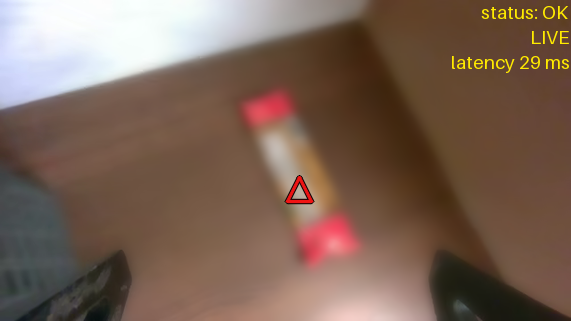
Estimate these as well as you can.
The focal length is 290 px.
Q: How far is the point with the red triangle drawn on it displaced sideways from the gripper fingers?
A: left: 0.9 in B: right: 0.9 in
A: B: right: 0.9 in
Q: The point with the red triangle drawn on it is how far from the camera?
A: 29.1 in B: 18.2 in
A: B: 18.2 in
